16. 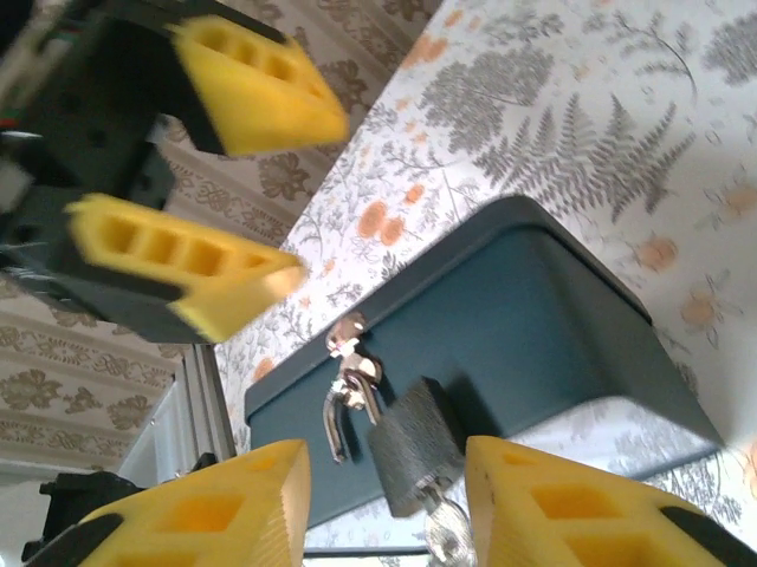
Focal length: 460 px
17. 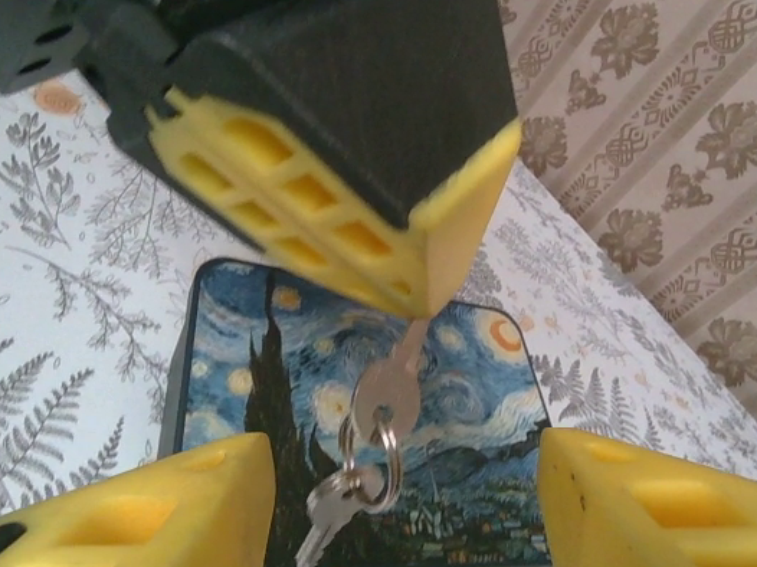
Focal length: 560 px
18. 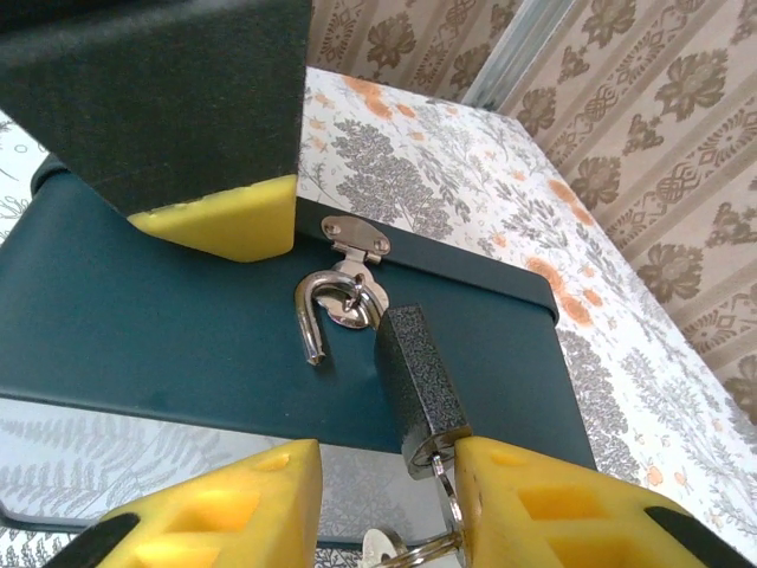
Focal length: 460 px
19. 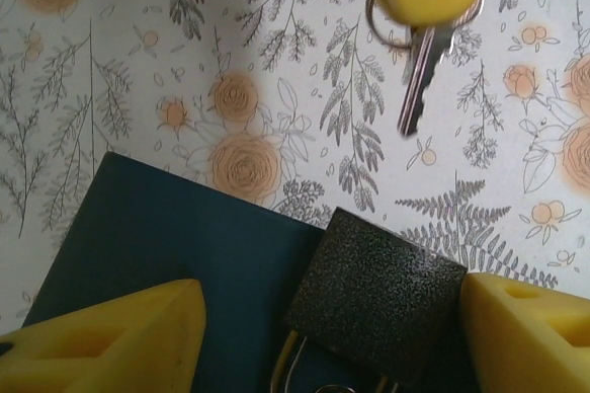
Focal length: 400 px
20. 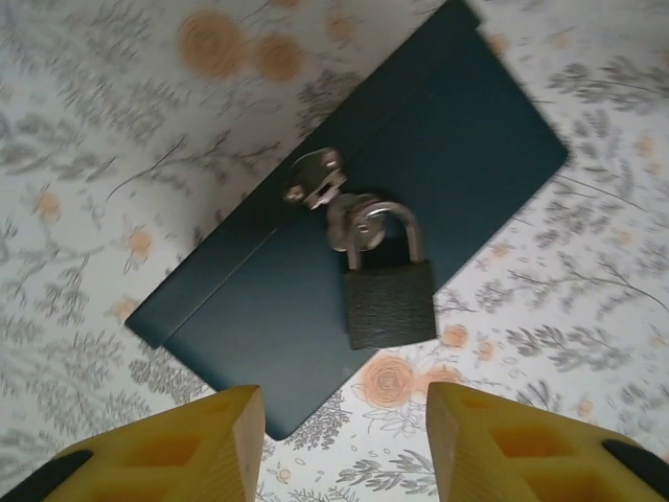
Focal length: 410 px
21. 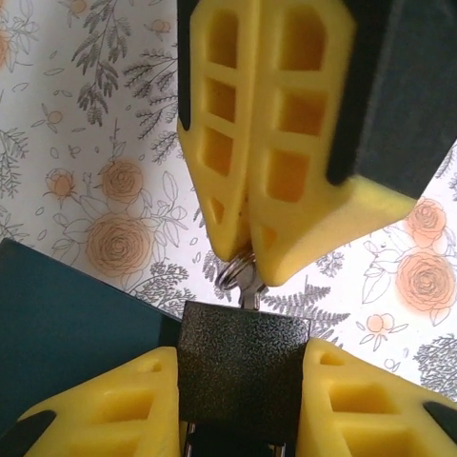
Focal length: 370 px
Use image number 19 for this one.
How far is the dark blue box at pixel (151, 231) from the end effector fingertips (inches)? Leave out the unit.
1.9
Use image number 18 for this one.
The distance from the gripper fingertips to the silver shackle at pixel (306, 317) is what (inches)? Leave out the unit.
1.6
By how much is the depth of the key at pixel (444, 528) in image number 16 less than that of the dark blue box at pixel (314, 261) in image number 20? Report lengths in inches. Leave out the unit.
1.0
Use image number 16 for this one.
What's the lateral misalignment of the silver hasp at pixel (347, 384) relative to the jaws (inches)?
left 0.5
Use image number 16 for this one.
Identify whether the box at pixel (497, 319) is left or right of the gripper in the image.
right
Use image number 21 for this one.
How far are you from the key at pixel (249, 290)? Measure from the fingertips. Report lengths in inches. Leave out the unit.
0.8
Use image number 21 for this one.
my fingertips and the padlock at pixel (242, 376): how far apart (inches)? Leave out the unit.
0.4
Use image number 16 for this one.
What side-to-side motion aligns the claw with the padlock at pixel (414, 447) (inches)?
right 0.3
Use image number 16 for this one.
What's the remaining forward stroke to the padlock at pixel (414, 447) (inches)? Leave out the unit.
1.1
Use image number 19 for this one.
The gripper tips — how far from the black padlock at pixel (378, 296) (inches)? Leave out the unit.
0.6
